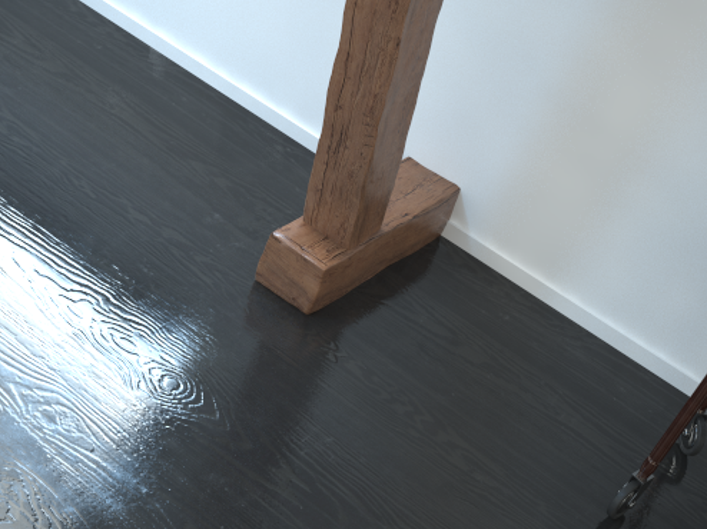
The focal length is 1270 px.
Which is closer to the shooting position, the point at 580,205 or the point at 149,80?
the point at 580,205

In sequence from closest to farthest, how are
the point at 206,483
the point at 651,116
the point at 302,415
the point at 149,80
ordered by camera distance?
the point at 206,483 → the point at 302,415 → the point at 651,116 → the point at 149,80

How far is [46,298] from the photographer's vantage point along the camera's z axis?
284 centimetres

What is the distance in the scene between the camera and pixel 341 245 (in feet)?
10.0

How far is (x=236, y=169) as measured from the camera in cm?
348

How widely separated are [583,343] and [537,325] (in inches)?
4.9

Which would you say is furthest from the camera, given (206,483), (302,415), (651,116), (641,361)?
(641,361)

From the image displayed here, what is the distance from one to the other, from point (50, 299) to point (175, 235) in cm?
43

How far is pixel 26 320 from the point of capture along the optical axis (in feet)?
9.06

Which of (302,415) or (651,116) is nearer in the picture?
(302,415)

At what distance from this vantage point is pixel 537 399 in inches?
120

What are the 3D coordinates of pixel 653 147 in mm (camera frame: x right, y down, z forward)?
(717, -280, 3069)

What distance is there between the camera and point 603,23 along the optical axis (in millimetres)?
3029

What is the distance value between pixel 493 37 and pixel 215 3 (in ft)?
3.02

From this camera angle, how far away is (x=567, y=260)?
3317 mm

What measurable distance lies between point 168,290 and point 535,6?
44.5 inches

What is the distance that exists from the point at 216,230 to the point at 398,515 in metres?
0.96

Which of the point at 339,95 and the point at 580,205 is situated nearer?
the point at 339,95

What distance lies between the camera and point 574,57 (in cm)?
310

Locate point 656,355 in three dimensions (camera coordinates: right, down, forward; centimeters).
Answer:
(77, 23, 326)

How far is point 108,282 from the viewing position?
2944mm

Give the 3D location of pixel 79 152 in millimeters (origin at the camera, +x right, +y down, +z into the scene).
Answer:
(-727, -298, 3333)

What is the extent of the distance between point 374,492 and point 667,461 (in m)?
0.78
